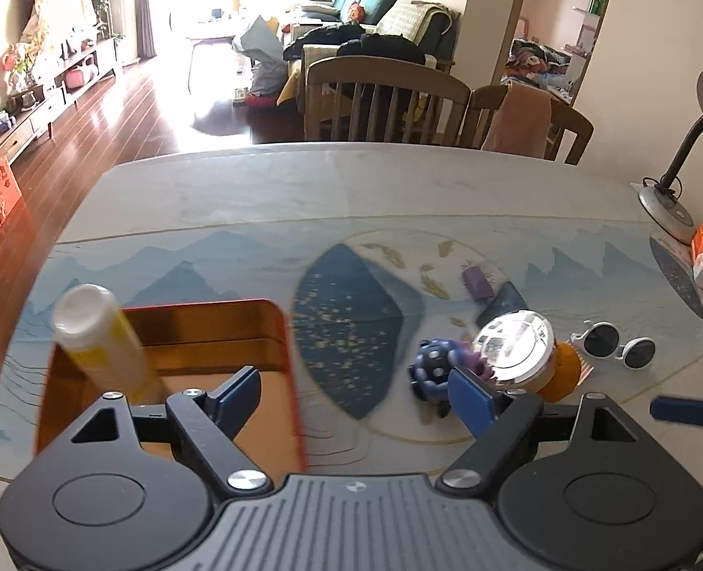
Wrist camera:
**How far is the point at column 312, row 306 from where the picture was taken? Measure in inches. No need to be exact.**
13in

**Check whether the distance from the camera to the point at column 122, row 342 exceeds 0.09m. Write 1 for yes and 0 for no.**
1

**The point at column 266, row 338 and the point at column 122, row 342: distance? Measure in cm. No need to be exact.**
12cm

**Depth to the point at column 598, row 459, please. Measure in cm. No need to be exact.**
5cm

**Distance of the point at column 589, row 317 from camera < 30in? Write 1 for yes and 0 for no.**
1

